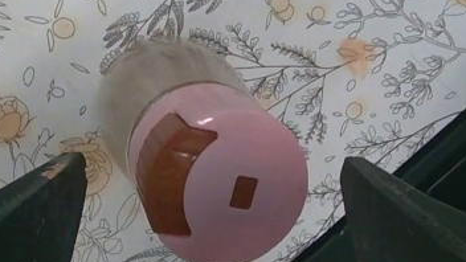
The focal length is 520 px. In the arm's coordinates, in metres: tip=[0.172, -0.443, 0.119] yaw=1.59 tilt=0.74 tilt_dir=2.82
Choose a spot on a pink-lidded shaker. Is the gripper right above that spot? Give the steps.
Pink-lidded shaker: at (217, 168)
Where the gripper would land: (212, 166)
Offset right in the picture ≈ -0.002 m
Offset up in the picture ≈ 0.003 m
Picture right, in the arm's axes = (cos(yaw), sin(yaw)) = (cos(1.59), sin(1.59)) = (-0.019, 1.000)
Picture up, in the arm's axes = (-sin(yaw), cos(yaw)) = (-1.000, -0.019)
Move = offset right × picture right + offset up × picture up = -0.002 × (-0.019, 1.000) + 0.003 × (-1.000, -0.019) = (-0.003, -0.002) m
Goal = tip + move = (0.172, -0.443) + (-0.003, -0.002) = (0.169, -0.445) m
Length of the move = √((-0.003)² + (-0.002)²) = 0.004 m
Lined up (within 0.02 m)? 0.004 < 0.02, so yes
